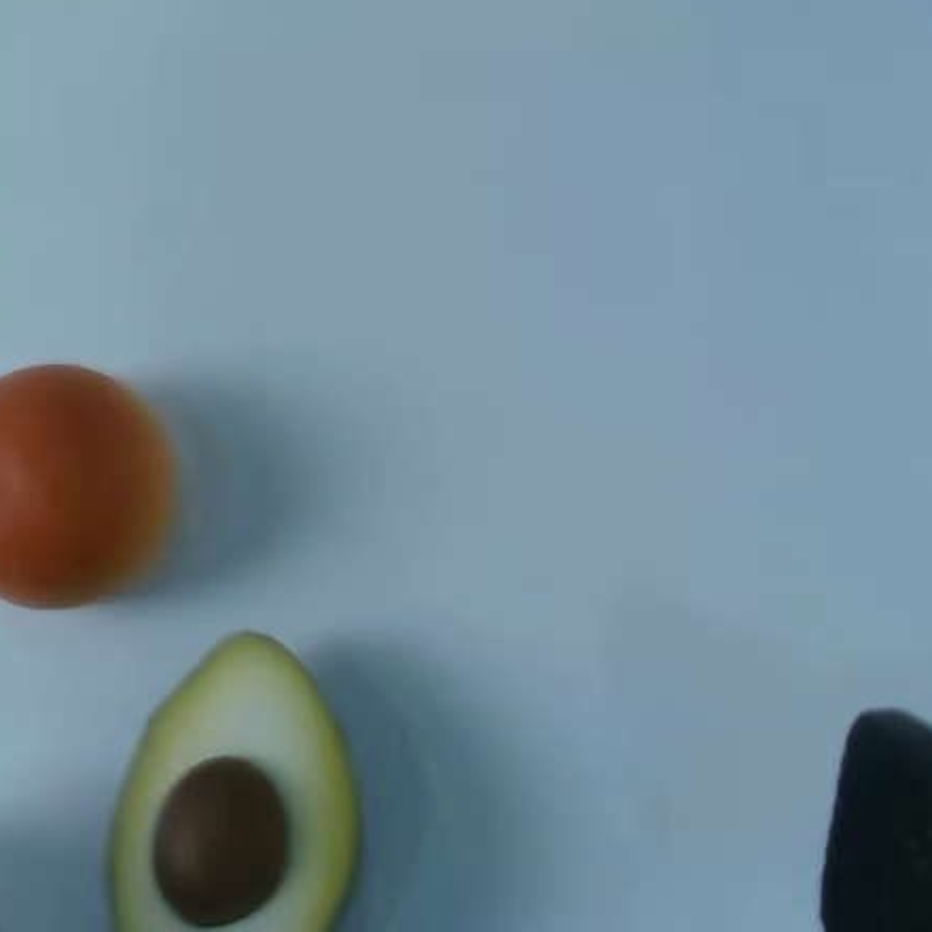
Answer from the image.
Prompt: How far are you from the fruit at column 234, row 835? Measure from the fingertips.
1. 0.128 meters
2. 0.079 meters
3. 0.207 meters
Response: 3

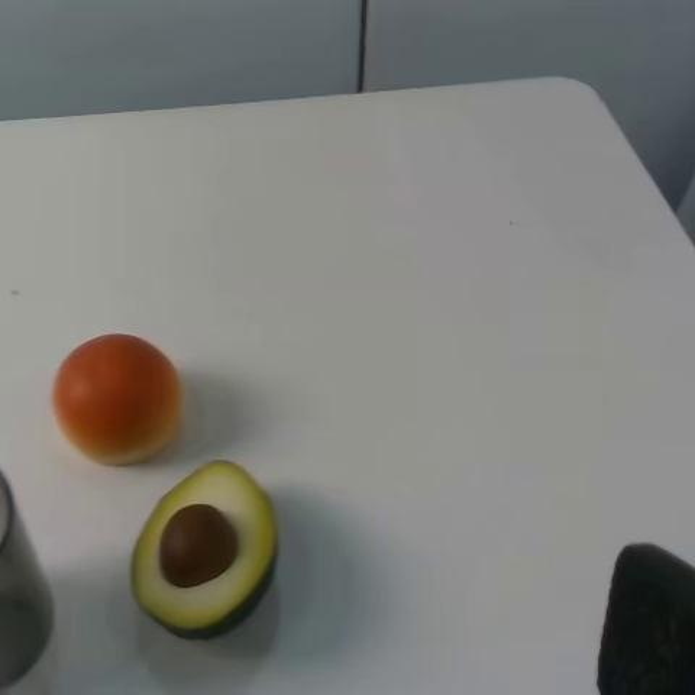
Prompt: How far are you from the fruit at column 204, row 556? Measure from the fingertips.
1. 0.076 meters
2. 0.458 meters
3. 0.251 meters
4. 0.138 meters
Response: 3

